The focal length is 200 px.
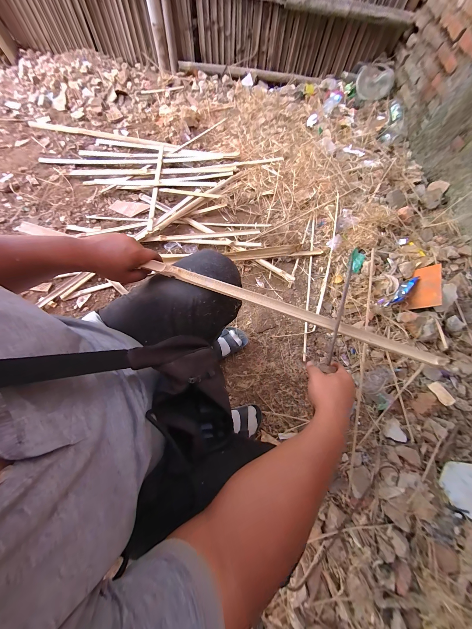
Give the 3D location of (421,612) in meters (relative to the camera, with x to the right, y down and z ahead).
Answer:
(0.535, 0.858, 0.585)

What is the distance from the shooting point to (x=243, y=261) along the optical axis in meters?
0.926

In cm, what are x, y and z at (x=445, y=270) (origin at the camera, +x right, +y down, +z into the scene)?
(100.2, -20.8, 96.9)

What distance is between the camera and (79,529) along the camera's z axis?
17.2cm

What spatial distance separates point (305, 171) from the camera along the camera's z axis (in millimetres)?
1056

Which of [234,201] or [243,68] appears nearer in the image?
[234,201]

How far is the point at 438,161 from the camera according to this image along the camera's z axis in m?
1.090

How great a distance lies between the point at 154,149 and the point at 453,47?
1601mm

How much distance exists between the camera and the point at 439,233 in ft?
3.301

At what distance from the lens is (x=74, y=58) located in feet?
4.261

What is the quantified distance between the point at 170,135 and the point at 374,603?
6.922 feet

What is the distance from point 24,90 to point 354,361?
8.025 feet

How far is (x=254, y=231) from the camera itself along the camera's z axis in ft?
3.201

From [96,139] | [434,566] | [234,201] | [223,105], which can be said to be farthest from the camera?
[223,105]

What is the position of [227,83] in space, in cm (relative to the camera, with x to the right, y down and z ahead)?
(-5.5, -151.5, 133.2)

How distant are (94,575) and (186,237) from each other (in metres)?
0.972

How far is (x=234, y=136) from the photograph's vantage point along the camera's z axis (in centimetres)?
119.5

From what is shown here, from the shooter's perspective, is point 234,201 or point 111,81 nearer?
point 234,201

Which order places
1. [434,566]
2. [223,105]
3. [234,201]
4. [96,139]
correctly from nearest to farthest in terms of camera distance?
1. [434,566]
2. [234,201]
3. [96,139]
4. [223,105]

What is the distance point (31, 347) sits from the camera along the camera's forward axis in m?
0.198

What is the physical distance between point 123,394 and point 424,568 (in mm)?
1031

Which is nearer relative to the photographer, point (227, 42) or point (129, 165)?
point (129, 165)

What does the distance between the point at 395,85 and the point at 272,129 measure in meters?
0.927
